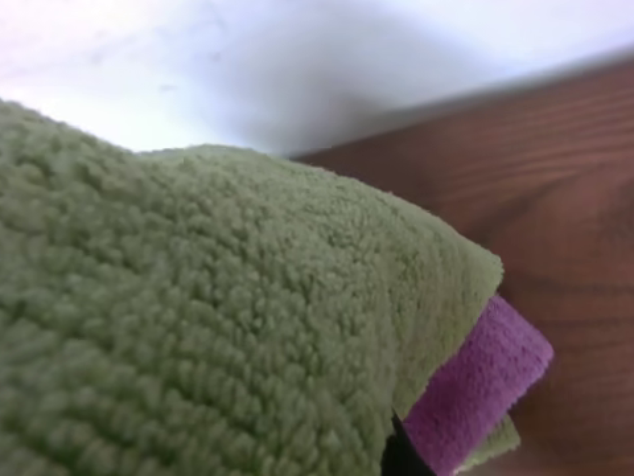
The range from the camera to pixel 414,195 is 27.2 cm.
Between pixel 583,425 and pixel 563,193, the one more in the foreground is pixel 583,425.
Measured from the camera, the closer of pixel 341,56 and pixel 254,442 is pixel 254,442.
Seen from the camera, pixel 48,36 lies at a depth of 22.4 cm.
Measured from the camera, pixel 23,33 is 22.1 cm away.
